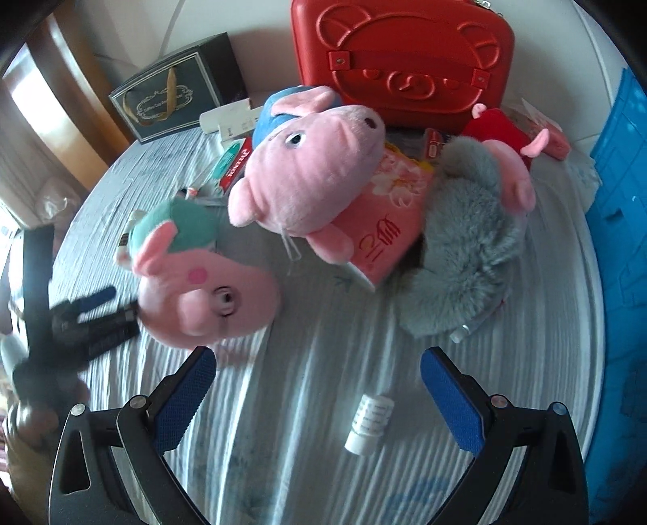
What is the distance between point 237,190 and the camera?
16.1cm

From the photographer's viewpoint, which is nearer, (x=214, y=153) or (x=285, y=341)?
(x=285, y=341)

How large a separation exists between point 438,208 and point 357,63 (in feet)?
0.716

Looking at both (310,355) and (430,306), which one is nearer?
(430,306)

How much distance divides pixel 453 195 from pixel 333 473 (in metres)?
0.251

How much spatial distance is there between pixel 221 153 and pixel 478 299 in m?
0.409

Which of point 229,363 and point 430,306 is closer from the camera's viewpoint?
point 430,306

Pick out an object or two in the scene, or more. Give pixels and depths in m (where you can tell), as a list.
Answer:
- small white bottle (370,420): 0.171 m
- pink packet (387,225): 0.196 m
- dark gift box (174,96): 0.328 m
- blue container (623,242)
- grey fluffy plush (464,250): 0.161 m
- red case (404,60)

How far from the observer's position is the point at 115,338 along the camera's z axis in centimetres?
13.5

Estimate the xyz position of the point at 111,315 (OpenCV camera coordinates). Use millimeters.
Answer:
(-166, 31, 147)

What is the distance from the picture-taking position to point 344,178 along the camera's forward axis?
136 mm

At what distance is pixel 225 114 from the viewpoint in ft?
1.148

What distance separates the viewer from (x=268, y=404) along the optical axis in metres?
0.204

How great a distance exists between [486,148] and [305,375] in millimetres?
249

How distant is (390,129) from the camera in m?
0.310

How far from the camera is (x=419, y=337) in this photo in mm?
211

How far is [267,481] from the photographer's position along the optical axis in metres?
0.172

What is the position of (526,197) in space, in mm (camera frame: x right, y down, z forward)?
(185, -71, 156)
